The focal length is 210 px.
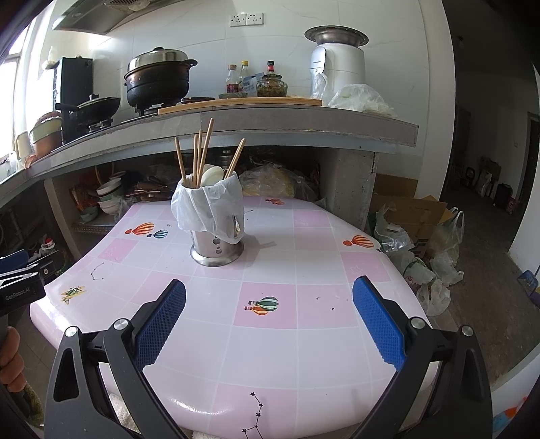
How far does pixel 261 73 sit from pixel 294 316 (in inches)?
36.52

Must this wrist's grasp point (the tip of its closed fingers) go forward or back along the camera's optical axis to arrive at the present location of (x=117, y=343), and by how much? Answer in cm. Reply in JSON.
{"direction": "back", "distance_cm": 7.9}

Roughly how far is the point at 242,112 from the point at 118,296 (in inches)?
19.61

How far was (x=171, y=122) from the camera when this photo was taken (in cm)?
46.9

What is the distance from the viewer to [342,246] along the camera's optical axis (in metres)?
0.459

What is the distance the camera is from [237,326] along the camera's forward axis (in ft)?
0.943

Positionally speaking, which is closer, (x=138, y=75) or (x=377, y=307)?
(x=377, y=307)

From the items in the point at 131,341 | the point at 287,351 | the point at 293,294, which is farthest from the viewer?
the point at 293,294

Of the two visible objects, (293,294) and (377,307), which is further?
(293,294)

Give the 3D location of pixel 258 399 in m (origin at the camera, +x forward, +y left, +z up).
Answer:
(0.184, 0.012, -0.214)

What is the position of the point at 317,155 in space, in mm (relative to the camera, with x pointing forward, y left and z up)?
(832, -213, 288)

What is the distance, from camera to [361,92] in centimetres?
49.1

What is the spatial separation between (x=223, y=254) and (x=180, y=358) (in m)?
0.227

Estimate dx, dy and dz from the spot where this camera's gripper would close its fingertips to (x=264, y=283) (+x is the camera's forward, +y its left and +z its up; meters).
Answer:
(0.238, 0.007, -0.073)

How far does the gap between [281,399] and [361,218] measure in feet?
1.984

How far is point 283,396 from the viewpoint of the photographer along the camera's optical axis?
7.42 inches

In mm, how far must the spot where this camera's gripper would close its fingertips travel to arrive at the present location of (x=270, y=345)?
188

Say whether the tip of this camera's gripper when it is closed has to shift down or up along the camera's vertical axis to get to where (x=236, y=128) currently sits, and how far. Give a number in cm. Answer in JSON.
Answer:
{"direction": "up", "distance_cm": 27.3}

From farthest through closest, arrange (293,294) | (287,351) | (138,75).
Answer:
(138,75) > (293,294) > (287,351)

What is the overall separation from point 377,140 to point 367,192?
18.4 cm

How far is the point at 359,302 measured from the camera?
0.095 meters

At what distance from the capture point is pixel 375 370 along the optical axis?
0.666 ft

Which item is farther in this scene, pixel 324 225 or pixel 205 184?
pixel 324 225

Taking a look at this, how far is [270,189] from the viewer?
698mm

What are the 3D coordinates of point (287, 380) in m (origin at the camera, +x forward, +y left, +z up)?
(0.209, -0.025, -0.201)

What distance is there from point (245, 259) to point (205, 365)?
23.6 centimetres

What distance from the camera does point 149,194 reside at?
2.487 ft
